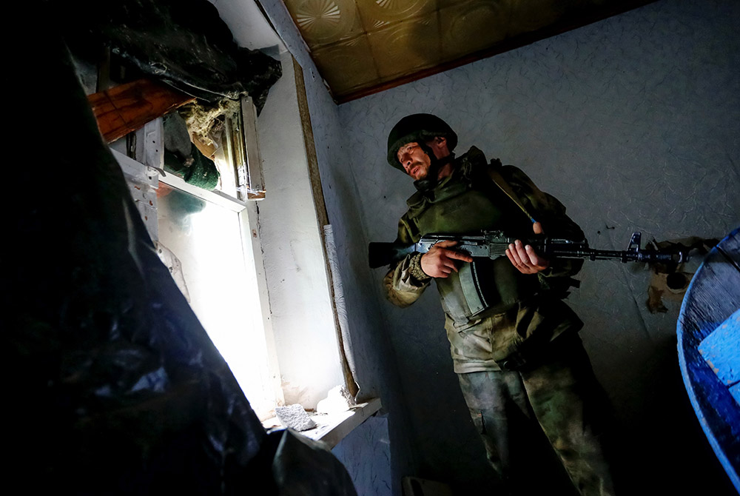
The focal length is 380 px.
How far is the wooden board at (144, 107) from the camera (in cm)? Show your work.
Edge pixels: (100, 131), (194, 97)
True size ~ 24.2 cm
Size in the image = sqrt((194 - 100)**2 + (131 - 97)**2) = 100 px
Distance from the camera = focal length * true size / size in the image = 380 * 24.2 / 100 = 92.0 cm
